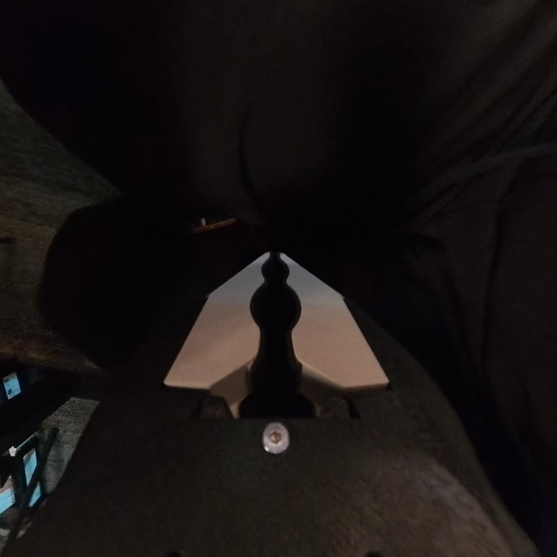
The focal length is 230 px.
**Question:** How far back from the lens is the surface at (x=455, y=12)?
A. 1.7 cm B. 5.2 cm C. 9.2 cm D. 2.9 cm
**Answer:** C. 9.2 cm

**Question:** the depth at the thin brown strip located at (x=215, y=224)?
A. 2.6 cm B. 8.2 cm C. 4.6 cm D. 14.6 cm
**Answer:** D. 14.6 cm

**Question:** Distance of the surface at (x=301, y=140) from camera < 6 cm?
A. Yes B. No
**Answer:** B. No

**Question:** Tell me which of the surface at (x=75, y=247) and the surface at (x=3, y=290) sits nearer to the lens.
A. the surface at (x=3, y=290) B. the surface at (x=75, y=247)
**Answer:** B. the surface at (x=75, y=247)

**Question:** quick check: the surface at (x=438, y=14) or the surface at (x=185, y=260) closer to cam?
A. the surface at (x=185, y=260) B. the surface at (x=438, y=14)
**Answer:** B. the surface at (x=438, y=14)

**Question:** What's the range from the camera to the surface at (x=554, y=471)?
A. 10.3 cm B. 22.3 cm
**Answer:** A. 10.3 cm

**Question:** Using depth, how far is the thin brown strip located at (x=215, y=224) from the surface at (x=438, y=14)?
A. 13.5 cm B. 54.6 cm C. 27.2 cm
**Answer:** A. 13.5 cm

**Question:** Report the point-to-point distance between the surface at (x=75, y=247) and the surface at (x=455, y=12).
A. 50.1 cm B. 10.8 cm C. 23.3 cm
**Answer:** C. 23.3 cm

